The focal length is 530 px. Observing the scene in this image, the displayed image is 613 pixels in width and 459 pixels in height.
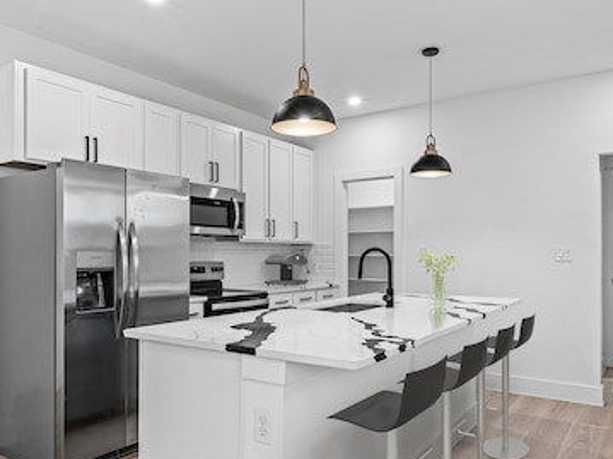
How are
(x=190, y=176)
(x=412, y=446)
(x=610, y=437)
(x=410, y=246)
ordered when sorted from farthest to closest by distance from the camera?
1. (x=410, y=246)
2. (x=190, y=176)
3. (x=610, y=437)
4. (x=412, y=446)

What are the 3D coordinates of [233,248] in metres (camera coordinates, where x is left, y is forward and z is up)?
(0.76, 5.46, -0.20)

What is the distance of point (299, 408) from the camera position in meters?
1.99

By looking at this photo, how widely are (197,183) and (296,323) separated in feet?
7.72

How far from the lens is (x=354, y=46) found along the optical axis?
4.00 metres

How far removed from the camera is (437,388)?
205 centimetres

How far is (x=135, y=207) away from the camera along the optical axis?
3441 millimetres

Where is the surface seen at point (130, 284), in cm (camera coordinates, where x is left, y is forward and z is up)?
(111, 334, -35)

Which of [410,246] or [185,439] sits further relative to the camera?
[410,246]

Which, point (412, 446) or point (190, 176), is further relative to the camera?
point (190, 176)

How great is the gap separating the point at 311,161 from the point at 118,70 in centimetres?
244

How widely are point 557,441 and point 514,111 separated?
2.90m

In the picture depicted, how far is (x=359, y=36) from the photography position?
12.5 ft

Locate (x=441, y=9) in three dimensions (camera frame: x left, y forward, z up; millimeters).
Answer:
(-849, 3409, 1388)

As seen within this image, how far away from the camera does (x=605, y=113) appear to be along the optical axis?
4570mm

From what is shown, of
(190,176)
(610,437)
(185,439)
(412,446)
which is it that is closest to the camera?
(185,439)

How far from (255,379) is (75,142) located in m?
2.45

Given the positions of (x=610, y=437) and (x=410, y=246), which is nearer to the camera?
(x=610, y=437)

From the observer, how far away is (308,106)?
2559mm

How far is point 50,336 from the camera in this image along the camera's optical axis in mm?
3045

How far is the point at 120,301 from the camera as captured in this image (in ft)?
10.7

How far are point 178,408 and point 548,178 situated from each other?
3.95 metres

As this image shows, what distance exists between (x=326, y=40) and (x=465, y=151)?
206 cm
